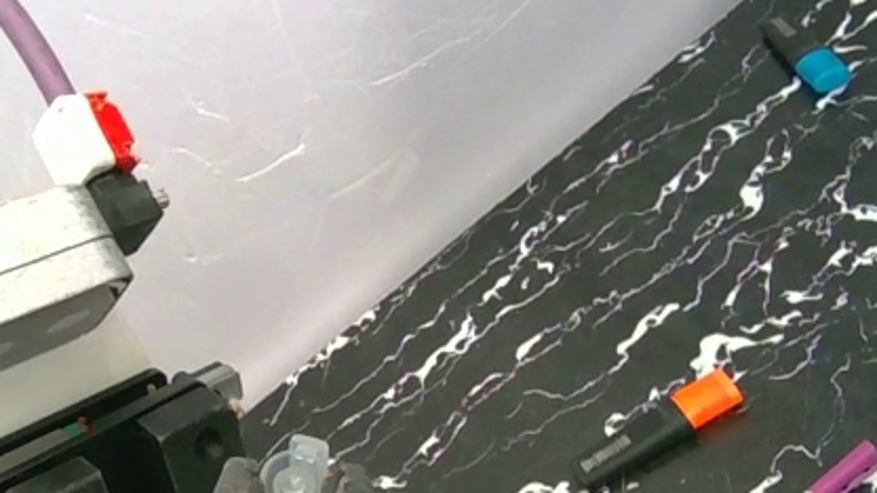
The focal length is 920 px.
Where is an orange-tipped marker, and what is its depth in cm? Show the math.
Pixel: (707, 399)
Edges: (584, 484), (732, 380)
Size in pixels = √((732 - 584)² + (484 - 380)²) = 181 px
Physical size ≈ 10.7 cm
Depth = focal length · physical size / size in pixels = 920 · 10.7 / 181 = 54.4 cm
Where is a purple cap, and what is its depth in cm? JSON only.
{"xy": [844, 477], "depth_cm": 48.1}
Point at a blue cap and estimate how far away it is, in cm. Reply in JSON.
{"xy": [825, 72], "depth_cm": 66.6}
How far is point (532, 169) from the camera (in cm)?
77.4
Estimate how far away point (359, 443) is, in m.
0.676
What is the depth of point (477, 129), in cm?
76.6
